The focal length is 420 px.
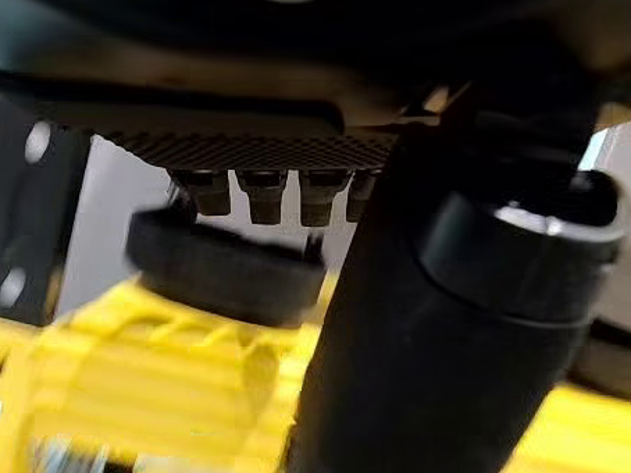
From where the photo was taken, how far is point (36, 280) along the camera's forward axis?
182 millimetres

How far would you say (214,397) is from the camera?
183 mm

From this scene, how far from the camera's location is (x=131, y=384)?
183 millimetres

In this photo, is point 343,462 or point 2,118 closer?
point 343,462

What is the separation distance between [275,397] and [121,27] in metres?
0.170

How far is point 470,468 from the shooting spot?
0.063 meters

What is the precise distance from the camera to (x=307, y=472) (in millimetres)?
76

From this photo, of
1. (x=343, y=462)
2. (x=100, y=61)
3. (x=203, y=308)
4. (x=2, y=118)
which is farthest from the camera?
(x=203, y=308)

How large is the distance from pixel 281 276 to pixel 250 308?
0.089 ft

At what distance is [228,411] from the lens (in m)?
0.184

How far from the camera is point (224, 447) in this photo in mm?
186

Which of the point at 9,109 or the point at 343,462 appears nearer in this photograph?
the point at 343,462

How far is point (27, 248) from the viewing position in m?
0.179

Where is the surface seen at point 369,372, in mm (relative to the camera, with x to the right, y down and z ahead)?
(8, 20, 63)

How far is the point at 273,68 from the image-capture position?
0.047 meters

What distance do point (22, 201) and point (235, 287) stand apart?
0.380 ft

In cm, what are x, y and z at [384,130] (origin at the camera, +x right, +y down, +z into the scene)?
(1.0, -1.5, 6.3)

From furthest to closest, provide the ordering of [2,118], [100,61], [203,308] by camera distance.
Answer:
1. [203,308]
2. [2,118]
3. [100,61]

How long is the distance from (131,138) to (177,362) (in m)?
0.137

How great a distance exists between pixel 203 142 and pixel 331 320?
0.040 meters

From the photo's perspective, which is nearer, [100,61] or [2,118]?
[100,61]

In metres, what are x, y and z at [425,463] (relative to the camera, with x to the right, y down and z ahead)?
(0.017, 0.034, 0.064)
